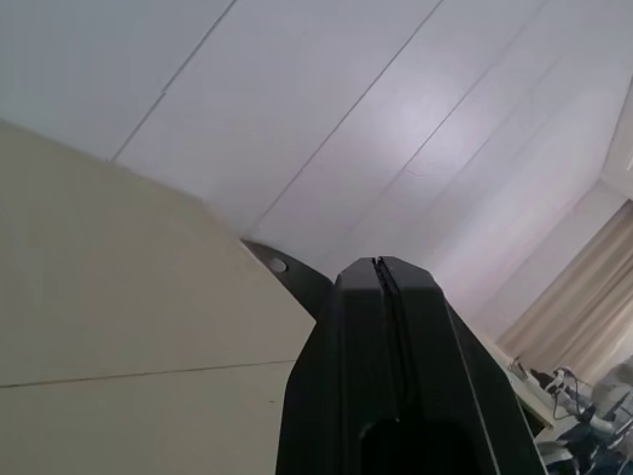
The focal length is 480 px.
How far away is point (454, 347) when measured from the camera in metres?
0.066

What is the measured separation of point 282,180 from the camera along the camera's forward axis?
3.146ft

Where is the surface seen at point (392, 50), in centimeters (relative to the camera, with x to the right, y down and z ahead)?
(14.5, -36.1, 89.7)

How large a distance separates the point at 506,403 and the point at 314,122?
881 millimetres

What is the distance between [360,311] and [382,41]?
890 mm

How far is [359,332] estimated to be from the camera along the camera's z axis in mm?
69

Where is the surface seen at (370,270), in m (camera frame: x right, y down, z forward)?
(0.010, 0.006, 0.088)

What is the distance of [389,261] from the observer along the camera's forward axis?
9.2 cm

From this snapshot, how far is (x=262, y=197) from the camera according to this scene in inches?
37.58

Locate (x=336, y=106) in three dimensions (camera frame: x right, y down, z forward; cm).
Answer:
(3.9, -25.4, 91.6)

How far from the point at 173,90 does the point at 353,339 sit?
69.6 centimetres

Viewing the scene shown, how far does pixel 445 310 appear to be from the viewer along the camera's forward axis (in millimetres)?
72

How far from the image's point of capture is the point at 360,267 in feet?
0.296

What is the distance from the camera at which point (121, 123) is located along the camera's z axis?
67.8 centimetres

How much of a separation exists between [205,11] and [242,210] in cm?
39.2

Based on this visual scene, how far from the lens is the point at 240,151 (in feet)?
2.786
